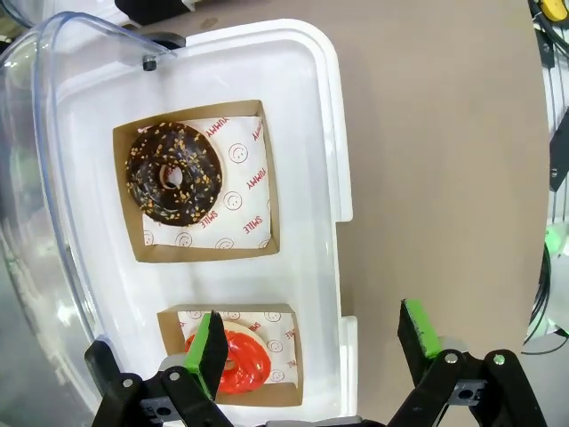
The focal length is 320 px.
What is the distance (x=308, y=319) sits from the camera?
1.064 feet

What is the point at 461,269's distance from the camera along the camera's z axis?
0.308m

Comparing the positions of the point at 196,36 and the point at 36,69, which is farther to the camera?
the point at 196,36

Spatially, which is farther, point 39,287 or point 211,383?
point 39,287

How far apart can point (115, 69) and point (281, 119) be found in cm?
17.1

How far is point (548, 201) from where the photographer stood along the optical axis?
28.2cm

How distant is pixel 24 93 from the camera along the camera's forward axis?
0.255 m

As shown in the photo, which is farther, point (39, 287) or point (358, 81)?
point (39, 287)

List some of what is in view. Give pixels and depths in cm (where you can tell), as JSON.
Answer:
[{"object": "red donut", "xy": [233, 363]}, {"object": "chocolate donut", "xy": [173, 173], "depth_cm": 27.8}]

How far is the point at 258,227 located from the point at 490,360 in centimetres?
23.9

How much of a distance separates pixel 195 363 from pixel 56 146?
297 millimetres

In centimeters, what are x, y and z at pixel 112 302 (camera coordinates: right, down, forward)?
(-20.4, 10.0, 33.8)

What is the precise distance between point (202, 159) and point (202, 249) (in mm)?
90

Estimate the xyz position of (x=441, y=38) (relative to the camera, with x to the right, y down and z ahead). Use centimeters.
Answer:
(15.2, -17.3, 25.2)

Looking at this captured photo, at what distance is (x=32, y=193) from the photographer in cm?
31.0

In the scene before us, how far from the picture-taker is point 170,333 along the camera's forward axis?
313 mm

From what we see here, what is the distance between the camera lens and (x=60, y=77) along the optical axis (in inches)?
10.19

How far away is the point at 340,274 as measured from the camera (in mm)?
316
